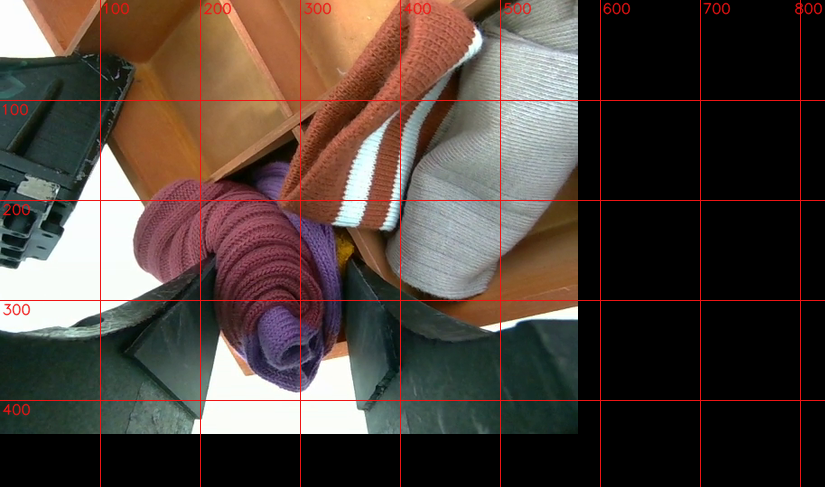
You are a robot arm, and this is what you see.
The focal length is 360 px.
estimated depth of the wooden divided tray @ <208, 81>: 17.6 cm
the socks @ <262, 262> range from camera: 12.2 cm
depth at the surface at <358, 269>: 11.7 cm
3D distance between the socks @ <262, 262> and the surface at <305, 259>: 1.6 cm
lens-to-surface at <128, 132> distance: 17.6 cm
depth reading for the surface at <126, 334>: 6.5 cm
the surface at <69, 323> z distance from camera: 32.9 cm
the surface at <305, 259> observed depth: 12.8 cm
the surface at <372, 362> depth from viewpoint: 8.7 cm
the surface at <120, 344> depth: 6.1 cm
